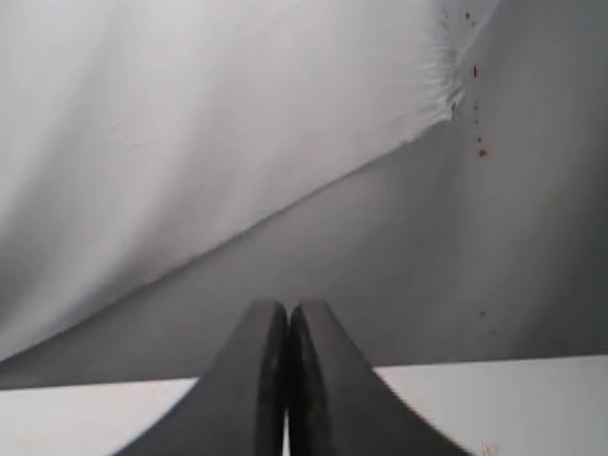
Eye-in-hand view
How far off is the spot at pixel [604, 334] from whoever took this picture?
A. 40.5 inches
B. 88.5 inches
A.
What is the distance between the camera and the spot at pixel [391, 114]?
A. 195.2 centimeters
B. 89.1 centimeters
B.
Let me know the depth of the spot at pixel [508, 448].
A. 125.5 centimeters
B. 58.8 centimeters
B.
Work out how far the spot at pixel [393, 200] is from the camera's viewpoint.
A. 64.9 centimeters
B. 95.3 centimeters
B.
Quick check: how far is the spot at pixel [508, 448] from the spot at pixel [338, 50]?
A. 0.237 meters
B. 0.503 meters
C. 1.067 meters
B.
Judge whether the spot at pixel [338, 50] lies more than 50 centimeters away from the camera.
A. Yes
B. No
A.
